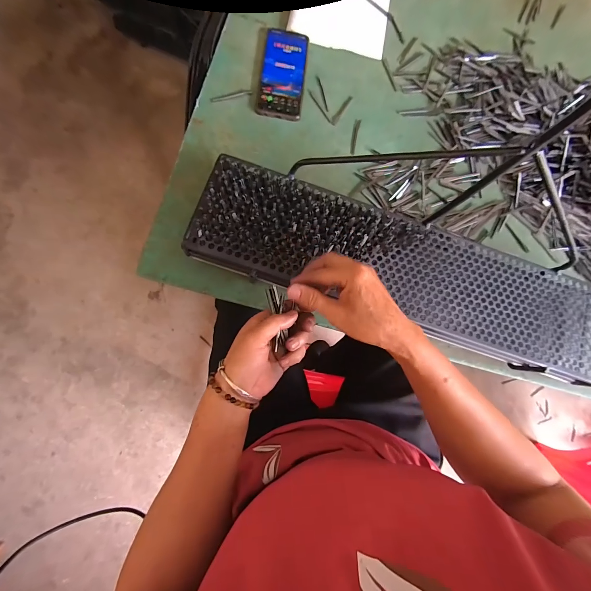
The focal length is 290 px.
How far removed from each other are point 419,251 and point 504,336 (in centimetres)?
16.6

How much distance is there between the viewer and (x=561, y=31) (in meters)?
0.586

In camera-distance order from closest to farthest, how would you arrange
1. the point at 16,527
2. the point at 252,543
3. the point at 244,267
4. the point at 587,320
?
the point at 252,543, the point at 244,267, the point at 587,320, the point at 16,527

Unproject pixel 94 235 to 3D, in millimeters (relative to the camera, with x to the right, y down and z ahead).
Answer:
(-681, -203, 972)

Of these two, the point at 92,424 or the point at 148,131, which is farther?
the point at 148,131

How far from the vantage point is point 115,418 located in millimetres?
957

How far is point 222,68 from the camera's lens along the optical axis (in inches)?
19.06

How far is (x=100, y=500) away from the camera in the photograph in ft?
2.951

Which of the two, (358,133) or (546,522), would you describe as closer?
(546,522)

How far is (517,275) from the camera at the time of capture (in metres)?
0.421

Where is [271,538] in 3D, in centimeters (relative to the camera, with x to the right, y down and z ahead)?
(-1.9, 18.8, 22.1)

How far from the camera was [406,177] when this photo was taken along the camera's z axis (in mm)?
492

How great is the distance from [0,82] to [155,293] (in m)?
0.947

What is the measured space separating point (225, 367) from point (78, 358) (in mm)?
952

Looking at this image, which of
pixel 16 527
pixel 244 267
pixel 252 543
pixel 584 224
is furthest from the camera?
pixel 16 527

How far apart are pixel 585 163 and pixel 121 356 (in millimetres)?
1268

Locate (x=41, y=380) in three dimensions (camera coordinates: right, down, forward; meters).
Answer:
(-0.835, 0.280, 0.941)

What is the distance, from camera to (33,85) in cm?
103.6

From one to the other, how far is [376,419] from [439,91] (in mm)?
591

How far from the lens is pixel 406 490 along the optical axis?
246mm

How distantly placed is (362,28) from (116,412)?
1.222 m

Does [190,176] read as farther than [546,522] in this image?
Yes

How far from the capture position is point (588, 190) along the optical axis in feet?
1.625
